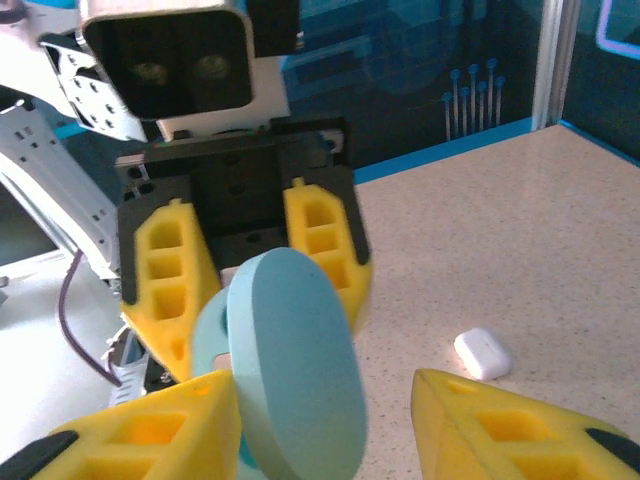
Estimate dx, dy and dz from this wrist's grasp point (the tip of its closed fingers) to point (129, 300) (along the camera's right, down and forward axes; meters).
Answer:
(-0.062, -0.017, 0.030)

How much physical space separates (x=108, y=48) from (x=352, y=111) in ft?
2.312

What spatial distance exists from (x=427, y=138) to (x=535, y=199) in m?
0.283

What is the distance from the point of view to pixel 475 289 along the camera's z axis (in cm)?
51.2

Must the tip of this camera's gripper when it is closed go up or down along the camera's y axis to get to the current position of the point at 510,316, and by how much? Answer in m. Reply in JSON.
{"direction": "down", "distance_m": 0.053}

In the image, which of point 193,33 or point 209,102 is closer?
point 193,33

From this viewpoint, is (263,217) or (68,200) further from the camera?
(68,200)

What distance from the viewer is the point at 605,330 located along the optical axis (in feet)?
1.406

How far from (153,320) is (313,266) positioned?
0.178 feet

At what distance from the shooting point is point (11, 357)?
62.4 centimetres

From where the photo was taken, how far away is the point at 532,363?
42.0 centimetres

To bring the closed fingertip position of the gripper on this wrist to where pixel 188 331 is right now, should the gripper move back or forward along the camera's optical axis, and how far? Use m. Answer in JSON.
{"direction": "forward", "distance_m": 0.027}

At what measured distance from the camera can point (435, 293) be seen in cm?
52.3

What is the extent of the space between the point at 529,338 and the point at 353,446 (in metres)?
0.424

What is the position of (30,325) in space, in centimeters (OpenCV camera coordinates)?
(-50.6, 14.2, 67.4)

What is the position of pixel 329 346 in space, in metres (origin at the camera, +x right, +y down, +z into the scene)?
(0.002, 0.026, 0.098)

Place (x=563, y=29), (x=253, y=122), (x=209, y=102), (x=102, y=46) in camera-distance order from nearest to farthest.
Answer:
(x=102, y=46) < (x=209, y=102) < (x=253, y=122) < (x=563, y=29)

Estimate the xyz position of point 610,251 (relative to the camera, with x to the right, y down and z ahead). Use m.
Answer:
(0.379, 0.010, 0.508)

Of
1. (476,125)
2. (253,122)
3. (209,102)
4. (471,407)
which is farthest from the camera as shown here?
(476,125)

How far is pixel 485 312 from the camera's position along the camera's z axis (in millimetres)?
482

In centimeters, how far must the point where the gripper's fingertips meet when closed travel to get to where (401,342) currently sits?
40.4

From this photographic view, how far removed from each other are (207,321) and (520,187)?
2.164 ft

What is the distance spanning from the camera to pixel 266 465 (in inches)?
3.11

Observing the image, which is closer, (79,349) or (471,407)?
(471,407)

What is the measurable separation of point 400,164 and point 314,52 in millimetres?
274

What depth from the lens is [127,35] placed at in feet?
0.321

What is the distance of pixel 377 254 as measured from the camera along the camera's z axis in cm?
60.5
